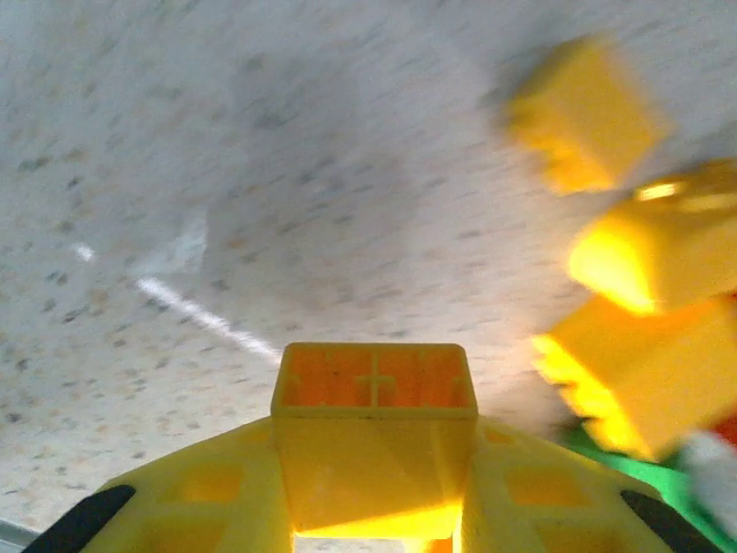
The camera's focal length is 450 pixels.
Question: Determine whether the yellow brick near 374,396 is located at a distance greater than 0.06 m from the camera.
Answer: yes

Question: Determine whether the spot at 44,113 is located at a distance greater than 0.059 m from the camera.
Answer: yes

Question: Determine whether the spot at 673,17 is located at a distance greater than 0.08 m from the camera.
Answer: yes

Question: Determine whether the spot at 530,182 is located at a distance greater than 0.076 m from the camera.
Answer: yes

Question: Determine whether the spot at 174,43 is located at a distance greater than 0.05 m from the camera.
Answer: yes

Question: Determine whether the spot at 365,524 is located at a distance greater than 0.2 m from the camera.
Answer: no

